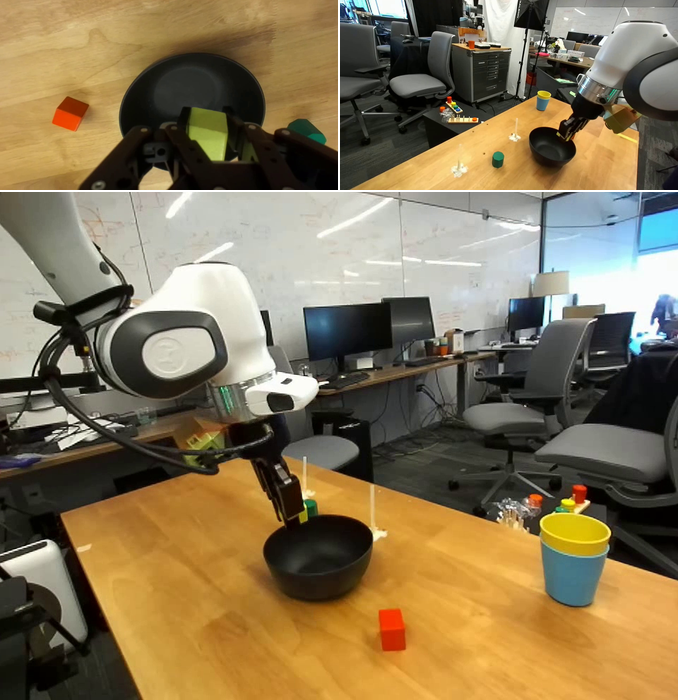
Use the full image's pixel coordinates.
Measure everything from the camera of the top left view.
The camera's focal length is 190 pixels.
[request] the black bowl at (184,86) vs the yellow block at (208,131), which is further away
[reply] The black bowl.
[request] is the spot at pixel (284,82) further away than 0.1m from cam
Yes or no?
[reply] Yes.
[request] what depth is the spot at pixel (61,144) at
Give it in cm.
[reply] 32.4cm.
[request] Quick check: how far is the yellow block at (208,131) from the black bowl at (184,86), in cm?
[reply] 14.2cm.
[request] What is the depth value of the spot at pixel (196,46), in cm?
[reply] 25.2cm.
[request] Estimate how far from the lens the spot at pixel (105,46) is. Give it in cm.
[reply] 24.6cm.
